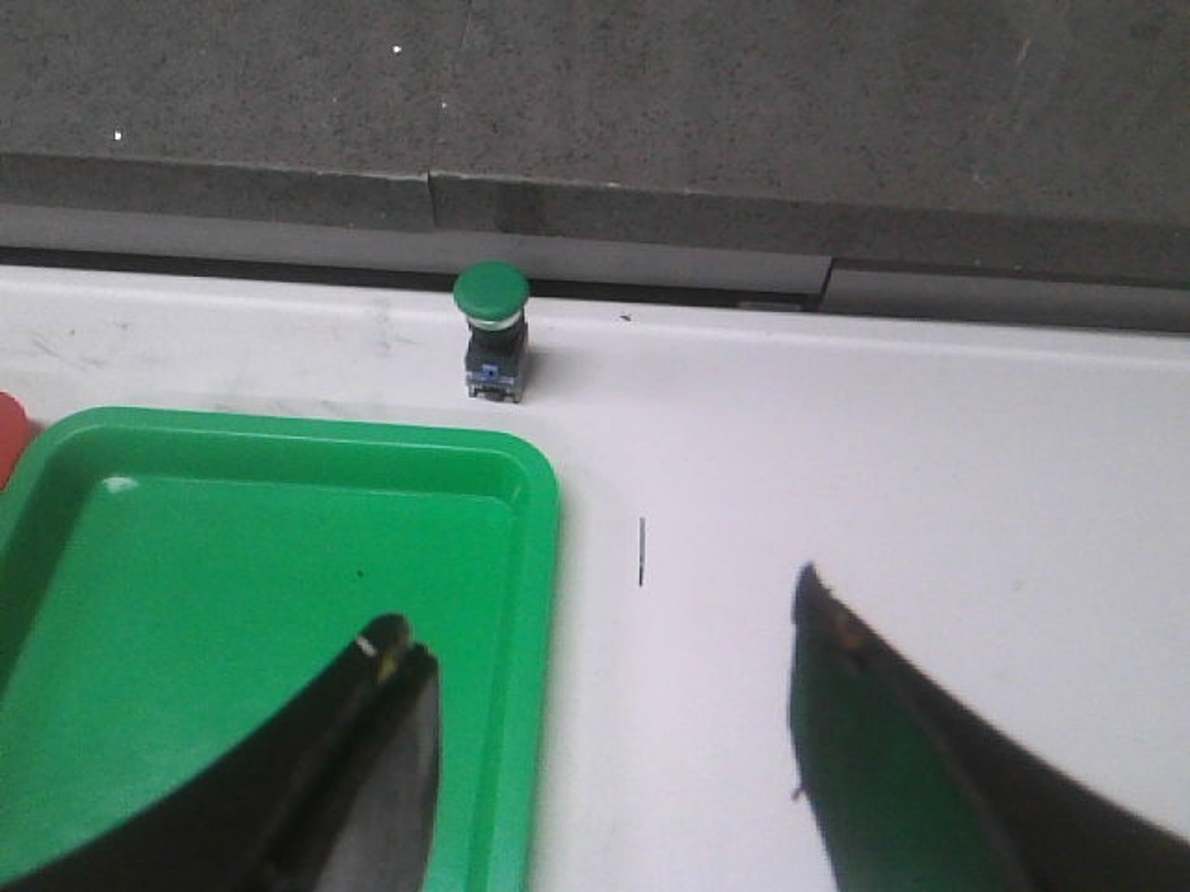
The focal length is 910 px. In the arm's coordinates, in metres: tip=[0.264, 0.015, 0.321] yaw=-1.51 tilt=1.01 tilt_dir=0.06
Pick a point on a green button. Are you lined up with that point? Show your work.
Green button: pixel (493, 329)
Going straight down, the gripper lands: below the picture
Offset right in the picture: about -0.054 m
Offset up in the picture: about 0.276 m
Picture right, in the arm's axes = (cos(yaw), sin(yaw)) = (cos(-1.51), sin(-1.51)) = (0.061, -0.998)
Picture up, in the arm's axes = (-sin(yaw), cos(yaw)) = (0.998, 0.061)
Move = offset right * picture right + offset up * picture up = -0.054 * (0.061, -0.998) + 0.276 * (0.998, 0.061) = (0.272, 0.071) m
New position = tip + move = (0.264, 0.015) + (0.272, 0.071) = (0.536, 0.086) m
Length of the move = sqrt(0.272^2 + 0.071^2) = 0.281 m
Lined up (within 0.02 m)? 0.281 >= 0.02, so no
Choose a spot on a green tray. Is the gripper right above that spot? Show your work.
Green tray: pixel (225, 560)
Going straight down, the gripper lands: below the picture
Offset right in the picture: about -0.184 m
Offset up in the picture: about 0.174 m
Picture right, in the arm's axes = (cos(yaw), sin(yaw)) = (cos(-1.51), sin(-1.51)) = (0.061, -0.998)
Picture up, in the arm's axes = (-sin(yaw), cos(yaw)) = (0.998, 0.061)
Move = offset right * picture right + offset up * picture up = -0.184 * (0.061, -0.998) + 0.174 * (0.998, 0.061) = (0.162, 0.194) m
New position = tip + move = (0.264, 0.015) + (0.162, 0.194) = (0.426, 0.209) m
Length of the move = sqrt(0.162^2 + 0.194^2) = 0.253 m
Lined up (within 0.02 m)? 0.253 >= 0.02, so no
